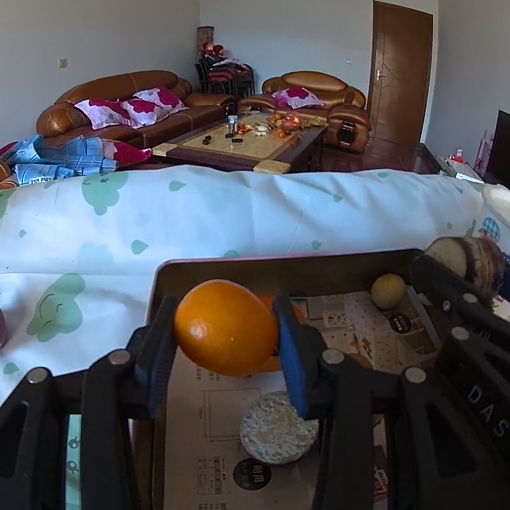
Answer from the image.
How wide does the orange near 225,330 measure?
About 3.8 centimetres.

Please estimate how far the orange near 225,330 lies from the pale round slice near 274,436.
About 5.8 centimetres.

